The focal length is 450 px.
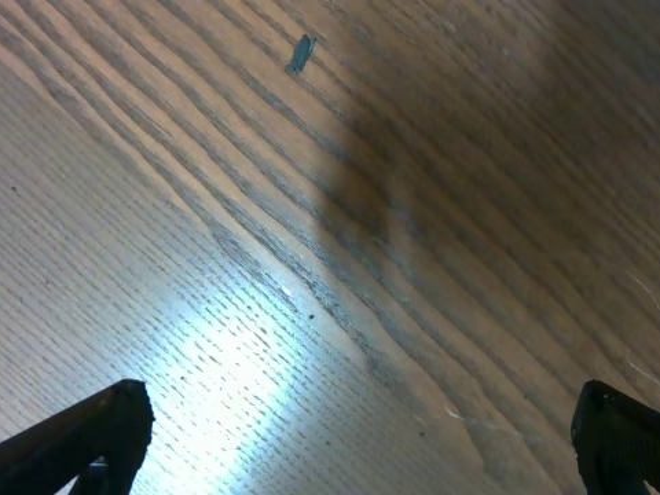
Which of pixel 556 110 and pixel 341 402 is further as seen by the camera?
pixel 341 402

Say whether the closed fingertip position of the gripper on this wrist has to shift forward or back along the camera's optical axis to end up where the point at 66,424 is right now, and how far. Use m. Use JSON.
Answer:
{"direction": "back", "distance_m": 0.018}

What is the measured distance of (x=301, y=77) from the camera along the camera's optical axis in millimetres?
166

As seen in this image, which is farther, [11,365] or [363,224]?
[11,365]

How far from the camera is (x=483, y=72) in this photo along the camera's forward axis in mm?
159

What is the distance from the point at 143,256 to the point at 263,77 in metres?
0.084

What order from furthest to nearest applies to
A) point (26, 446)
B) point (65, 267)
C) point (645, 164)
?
1. point (65, 267)
2. point (645, 164)
3. point (26, 446)

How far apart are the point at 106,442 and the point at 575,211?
0.533ft

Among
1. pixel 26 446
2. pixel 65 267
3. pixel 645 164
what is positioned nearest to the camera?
pixel 26 446

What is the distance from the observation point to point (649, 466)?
65mm

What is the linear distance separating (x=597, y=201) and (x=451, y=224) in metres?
0.055

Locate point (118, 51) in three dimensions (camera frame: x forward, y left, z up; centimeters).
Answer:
(17.1, 7.9, 7.4)

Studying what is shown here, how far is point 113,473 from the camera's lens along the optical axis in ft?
0.289

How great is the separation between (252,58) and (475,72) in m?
0.082

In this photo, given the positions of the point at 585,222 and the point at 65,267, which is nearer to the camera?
the point at 585,222

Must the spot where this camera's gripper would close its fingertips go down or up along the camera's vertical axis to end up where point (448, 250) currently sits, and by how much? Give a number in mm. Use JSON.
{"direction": "up", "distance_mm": 33}

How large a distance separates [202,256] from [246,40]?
8.3 centimetres

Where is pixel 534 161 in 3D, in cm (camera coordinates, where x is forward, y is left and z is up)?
(16.1, -7.6, 3.2)

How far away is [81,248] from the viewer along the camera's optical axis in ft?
0.601

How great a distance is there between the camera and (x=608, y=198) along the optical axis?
16.0 centimetres

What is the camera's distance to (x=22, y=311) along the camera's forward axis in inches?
7.46

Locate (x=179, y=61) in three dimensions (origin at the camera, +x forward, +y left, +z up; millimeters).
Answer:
(169, 56, 70)

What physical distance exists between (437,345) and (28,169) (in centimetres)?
17.6

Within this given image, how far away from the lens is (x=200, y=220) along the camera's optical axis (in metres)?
0.177

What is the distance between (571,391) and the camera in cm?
17.2

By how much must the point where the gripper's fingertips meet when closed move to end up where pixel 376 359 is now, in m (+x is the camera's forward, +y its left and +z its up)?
(0.083, -0.014, -0.011)

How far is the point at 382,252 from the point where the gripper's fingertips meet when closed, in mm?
85
